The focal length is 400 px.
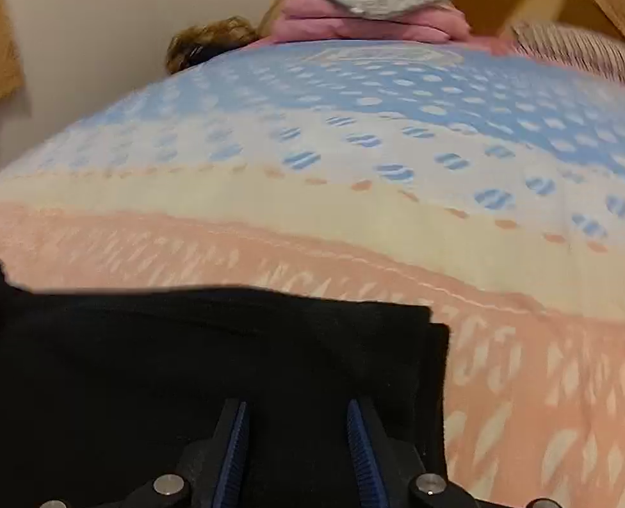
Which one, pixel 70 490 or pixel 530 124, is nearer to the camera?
pixel 70 490

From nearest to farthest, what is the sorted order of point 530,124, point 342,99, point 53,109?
point 530,124, point 342,99, point 53,109

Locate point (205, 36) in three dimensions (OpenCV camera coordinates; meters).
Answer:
(-0.428, -0.924, 1.441)

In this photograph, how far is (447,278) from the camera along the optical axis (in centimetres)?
19.9

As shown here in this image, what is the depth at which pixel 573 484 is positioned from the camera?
10.3cm

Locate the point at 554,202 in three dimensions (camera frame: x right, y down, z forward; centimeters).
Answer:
(18.3, -4.5, 26.1)

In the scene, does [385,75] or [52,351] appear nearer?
[52,351]

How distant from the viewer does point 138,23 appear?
1.560 m

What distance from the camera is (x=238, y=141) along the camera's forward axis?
384 mm

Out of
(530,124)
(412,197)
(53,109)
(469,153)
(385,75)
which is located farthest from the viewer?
(53,109)

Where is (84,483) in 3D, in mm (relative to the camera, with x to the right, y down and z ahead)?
(-72, 70, 95)

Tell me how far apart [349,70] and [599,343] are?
62.9 cm

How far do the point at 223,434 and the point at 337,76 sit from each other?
628 millimetres

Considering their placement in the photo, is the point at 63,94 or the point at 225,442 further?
the point at 63,94

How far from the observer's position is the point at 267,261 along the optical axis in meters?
0.220

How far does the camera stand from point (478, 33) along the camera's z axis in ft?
4.245

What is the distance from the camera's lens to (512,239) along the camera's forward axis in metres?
0.224

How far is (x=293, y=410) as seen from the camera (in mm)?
110

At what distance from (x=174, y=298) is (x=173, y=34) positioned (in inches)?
83.13

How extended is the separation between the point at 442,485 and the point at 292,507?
1.60 inches

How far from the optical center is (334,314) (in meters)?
0.133

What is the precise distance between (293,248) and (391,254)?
0.055 meters

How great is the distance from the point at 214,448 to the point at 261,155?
0.966ft
